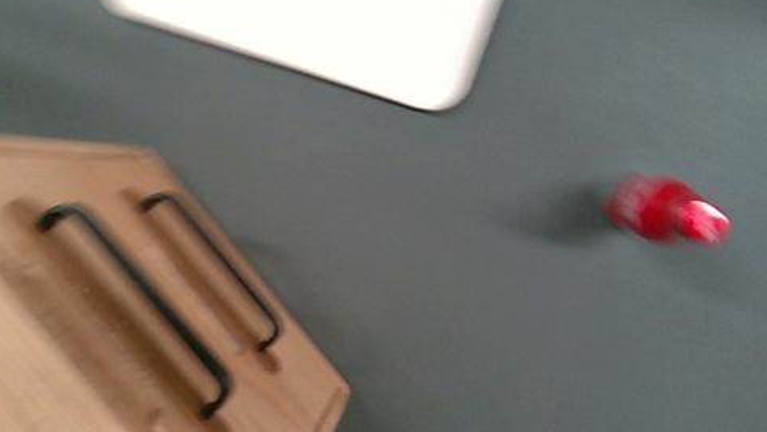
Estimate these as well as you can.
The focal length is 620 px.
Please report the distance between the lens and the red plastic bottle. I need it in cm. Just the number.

48.7

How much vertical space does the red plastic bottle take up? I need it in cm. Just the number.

16.0

